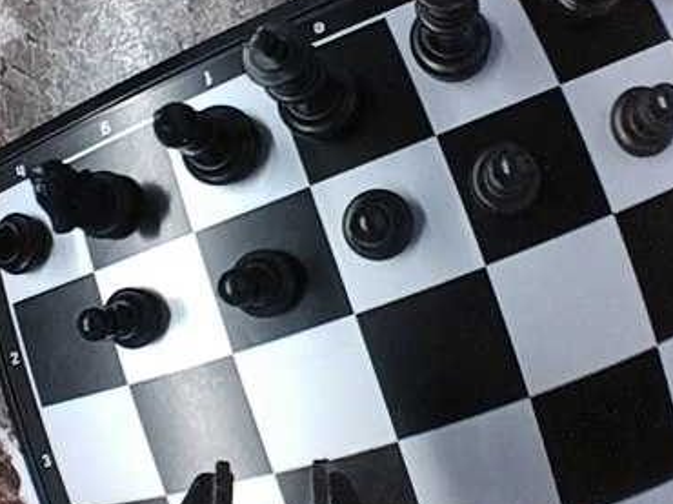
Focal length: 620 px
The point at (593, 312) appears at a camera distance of 5.2 inches.
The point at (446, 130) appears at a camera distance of 5.5 inches.
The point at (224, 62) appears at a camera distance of 5.9 inches.
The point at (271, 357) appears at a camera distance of 5.8 inches.
